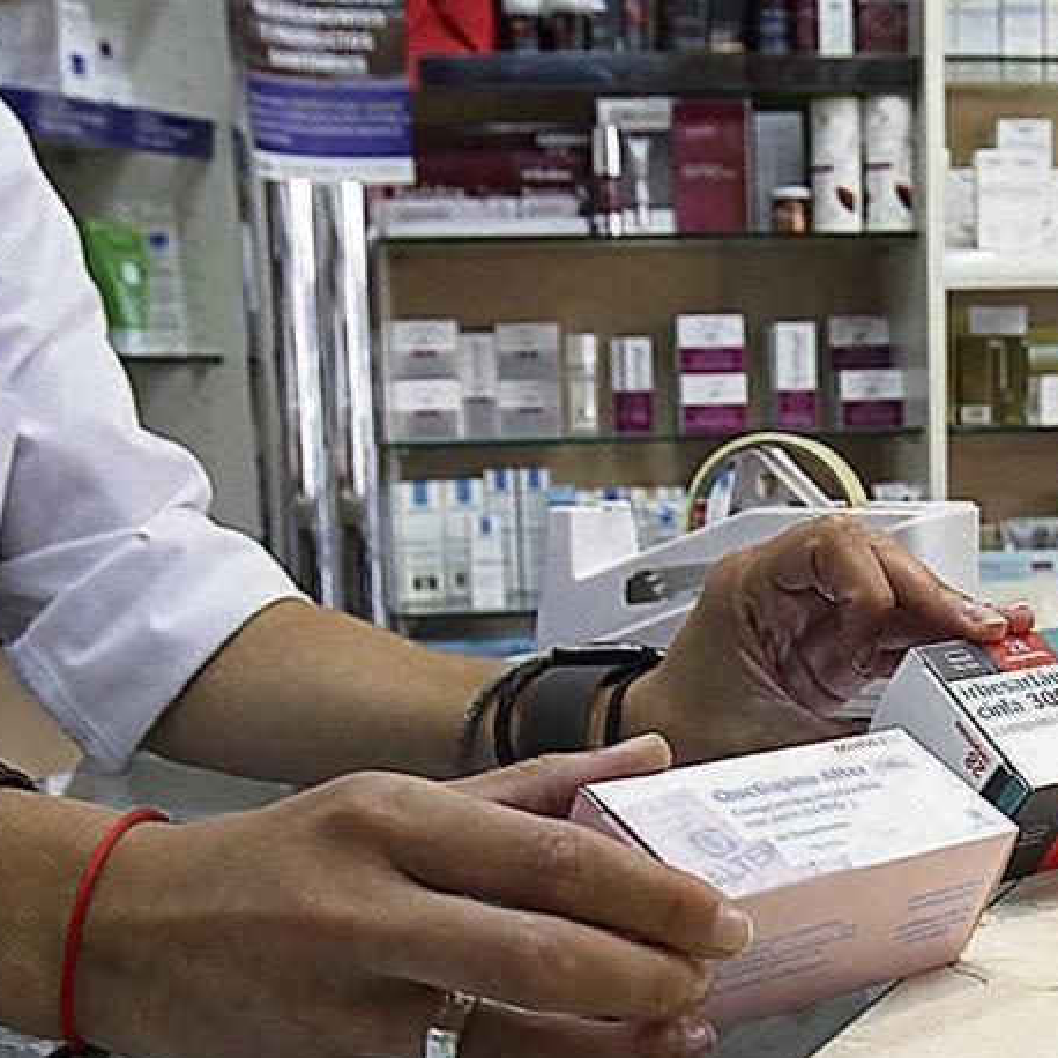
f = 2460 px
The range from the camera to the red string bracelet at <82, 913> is 23 inches.
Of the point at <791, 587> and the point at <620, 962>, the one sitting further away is the point at <791, 587>.
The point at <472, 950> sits 21 inches from the camera.
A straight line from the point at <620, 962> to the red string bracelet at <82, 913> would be 5 inches long.
